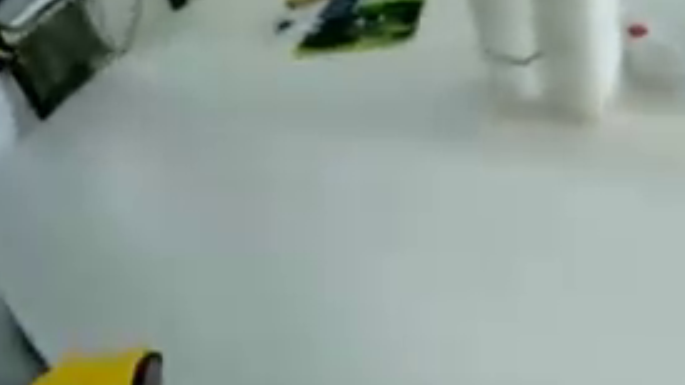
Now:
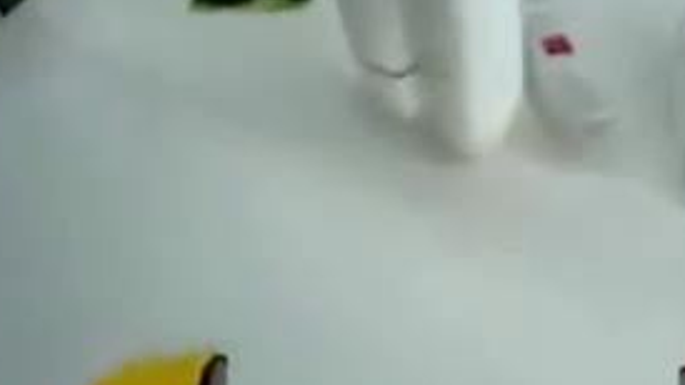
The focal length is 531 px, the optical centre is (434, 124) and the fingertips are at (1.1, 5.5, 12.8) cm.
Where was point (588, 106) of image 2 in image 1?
[675, 63]
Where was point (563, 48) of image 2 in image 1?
[642, 32]
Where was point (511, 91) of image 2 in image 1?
[615, 62]
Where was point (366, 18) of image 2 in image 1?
[501, 19]
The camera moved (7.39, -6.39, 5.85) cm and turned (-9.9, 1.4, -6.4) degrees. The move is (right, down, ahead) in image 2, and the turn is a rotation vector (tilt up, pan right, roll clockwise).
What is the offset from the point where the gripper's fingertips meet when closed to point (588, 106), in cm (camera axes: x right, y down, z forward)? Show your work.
In image 1: (675, 63)
Lens distortion: significant, but it mostly cancels in the depth
Without the rotation = (675, 63) rotated by (9.9, -1.4, 6.4) degrees = (677, -4)
Disparity in y = -4 - 106 = -110 px
Pixels from centre = -4 - 124 = -128 px
Depth = (focal length · move down - pixels from centre · move ahead) / disparity = (531 · (-6.39) - (-128) · 5.85) / (-110) = (-3393.09 - (-748.8)) / (-110) = -2644.29 / (-110) = 24.0 cm
Right of the camera ≈ 7.2 cm
Down from the camera ≈ -0.8 cm
From the fingertips = (right, down, depth) - fingertips = (7.2, -0.8, 24.0) - (1.1, 5.5, 12.8) = (6.1, -6.3, 11.2) cm
Between the fingers? no
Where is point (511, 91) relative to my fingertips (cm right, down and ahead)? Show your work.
In image 1: (615, 62)
Lens distortion: too large to triangulate
Depth by eye ≈ 24.2 cm
Right of the camera = (x - centre x) · depth / focal length = (511 - 434) · 24.2 / 531 = 3.5 cm
Down from the camera = (y - centre y) · depth / focal length = (91 - 124) · 24.2 / 531 = -1.5 cm
From the fingertips = (right, down, depth) - fingertips = (3.5, -1.5, 24.2) - (1.1, 5.5, 12.8) = (2.4, -7.0, 11.4) cm
Between the fingers? no
